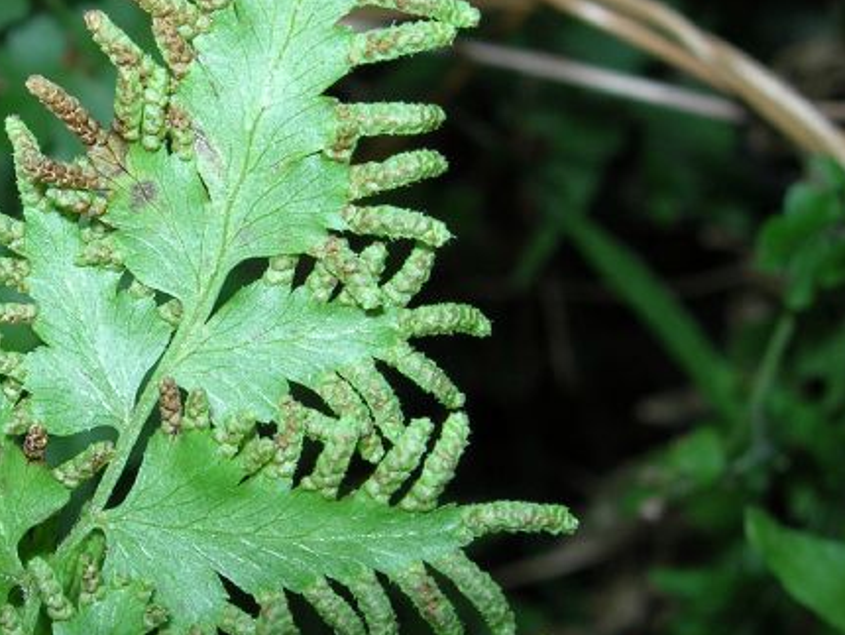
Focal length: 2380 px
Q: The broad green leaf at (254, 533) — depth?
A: 12 cm
